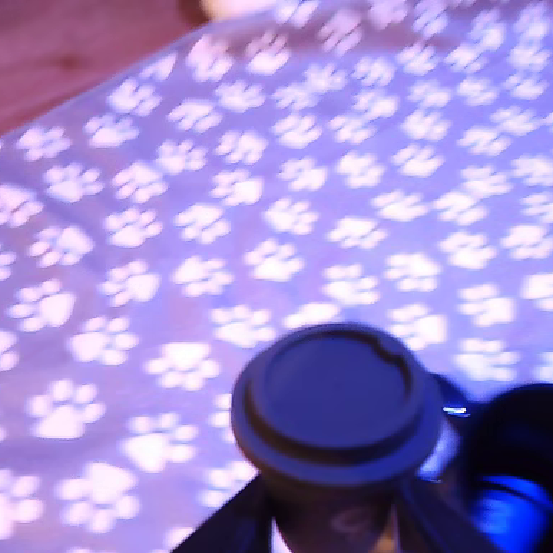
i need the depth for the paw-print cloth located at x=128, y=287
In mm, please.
It's roughly 366mm from the lens.
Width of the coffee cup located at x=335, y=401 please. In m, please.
Somewhere near 0.032m.
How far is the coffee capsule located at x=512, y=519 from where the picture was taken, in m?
Roughly 0.271m from the viewpoint.
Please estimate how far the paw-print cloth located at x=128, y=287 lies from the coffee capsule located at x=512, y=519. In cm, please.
Looks like 23.4cm.
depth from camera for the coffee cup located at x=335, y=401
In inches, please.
Its depth is about 4.2in.
